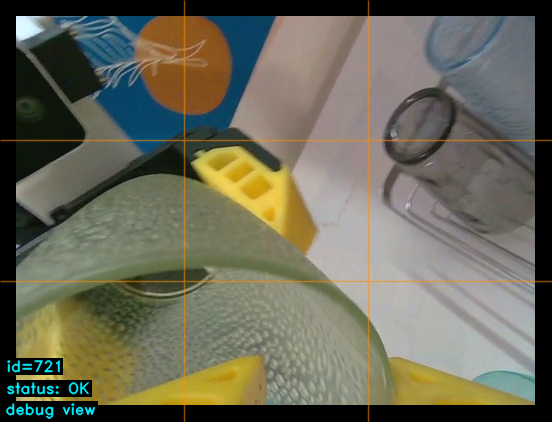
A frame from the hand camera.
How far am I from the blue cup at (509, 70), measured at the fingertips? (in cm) 26.5 centimeters
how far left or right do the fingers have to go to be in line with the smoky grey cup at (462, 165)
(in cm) right by 10.4 centimeters
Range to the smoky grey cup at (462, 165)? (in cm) 27.5 centimeters
